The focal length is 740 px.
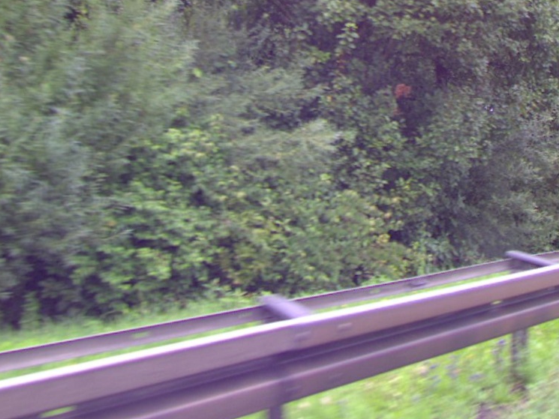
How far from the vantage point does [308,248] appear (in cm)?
918

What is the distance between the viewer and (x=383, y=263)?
9433 millimetres

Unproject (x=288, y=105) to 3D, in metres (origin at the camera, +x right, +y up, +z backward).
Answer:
(0.12, 1.37, -10.08)

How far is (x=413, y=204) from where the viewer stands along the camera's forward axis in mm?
11131

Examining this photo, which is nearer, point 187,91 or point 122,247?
point 122,247

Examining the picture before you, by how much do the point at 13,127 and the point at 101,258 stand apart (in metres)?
1.96

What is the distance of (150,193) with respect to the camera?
7.55m

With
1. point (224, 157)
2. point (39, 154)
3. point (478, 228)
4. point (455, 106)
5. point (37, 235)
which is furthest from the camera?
point (478, 228)

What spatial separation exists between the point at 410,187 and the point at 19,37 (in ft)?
19.7

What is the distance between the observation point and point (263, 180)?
889cm

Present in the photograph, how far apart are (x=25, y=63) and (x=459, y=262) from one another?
885 centimetres

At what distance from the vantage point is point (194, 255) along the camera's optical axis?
26.1 feet

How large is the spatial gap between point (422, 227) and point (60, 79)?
243 inches

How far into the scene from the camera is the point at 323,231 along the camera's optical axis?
897 centimetres

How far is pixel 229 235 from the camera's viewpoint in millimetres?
8705

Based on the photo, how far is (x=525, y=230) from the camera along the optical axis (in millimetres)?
12744

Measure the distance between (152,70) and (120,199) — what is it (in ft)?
4.67

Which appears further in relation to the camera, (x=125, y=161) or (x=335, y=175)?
(x=335, y=175)

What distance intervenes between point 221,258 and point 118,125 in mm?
2068

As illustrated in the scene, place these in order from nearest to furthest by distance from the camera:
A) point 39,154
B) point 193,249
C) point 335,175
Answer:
1. point 39,154
2. point 193,249
3. point 335,175

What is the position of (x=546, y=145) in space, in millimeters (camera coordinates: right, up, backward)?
(4391, 1021, -12318)

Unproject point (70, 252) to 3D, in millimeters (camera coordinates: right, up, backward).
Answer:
(-1886, -372, -6708)
